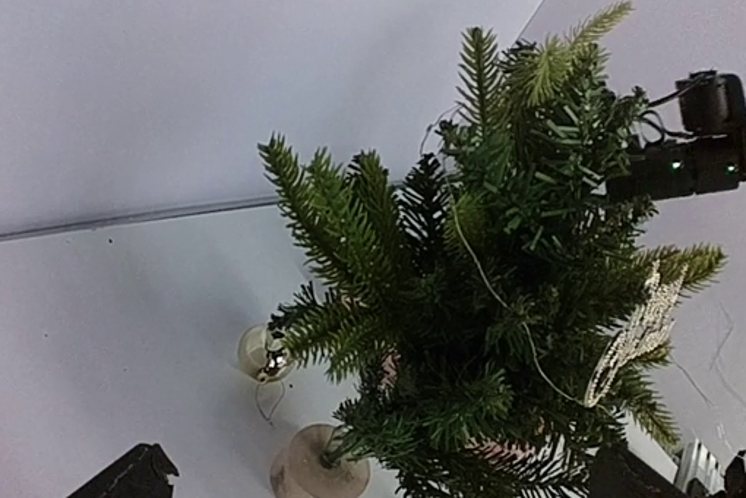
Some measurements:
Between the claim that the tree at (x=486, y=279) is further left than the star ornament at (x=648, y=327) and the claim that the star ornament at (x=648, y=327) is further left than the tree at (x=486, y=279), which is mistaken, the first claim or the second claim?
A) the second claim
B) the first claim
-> A
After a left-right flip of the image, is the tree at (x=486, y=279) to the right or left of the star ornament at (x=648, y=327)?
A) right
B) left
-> A
